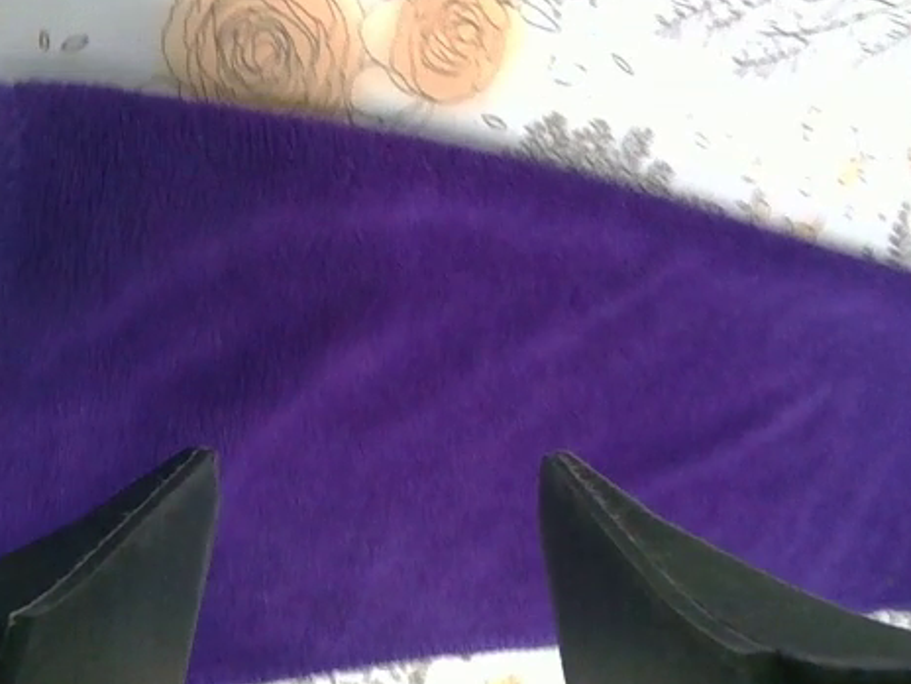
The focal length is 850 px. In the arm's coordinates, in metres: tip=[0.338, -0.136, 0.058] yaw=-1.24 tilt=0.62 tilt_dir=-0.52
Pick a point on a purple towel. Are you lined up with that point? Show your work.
Purple towel: pixel (389, 313)
Spot straight below the gripper: (279, 358)
Error right in the image ≈ 0.027 m
Error up in the image ≈ 0.005 m
Image right, in the arm's axes = (cos(yaw), sin(yaw)) = (cos(-1.24), sin(-1.24)) = (0.325, -0.946)
Image up, in the arm's axes = (-sin(yaw), cos(yaw)) = (0.946, 0.325)
Move = error right × image right + error up × image up = 0.027 × (0.325, -0.946) + 0.005 × (0.946, 0.325) = (0.014, -0.024) m
Goal = tip + move = (0.338, -0.136) + (0.014, -0.024) = (0.352, -0.160) m
Distance to move = √(0.014² + (-0.024)²) = 0.028 m
Lined up (within 0.02 m)? 0.028 ≥ 0.02, so no
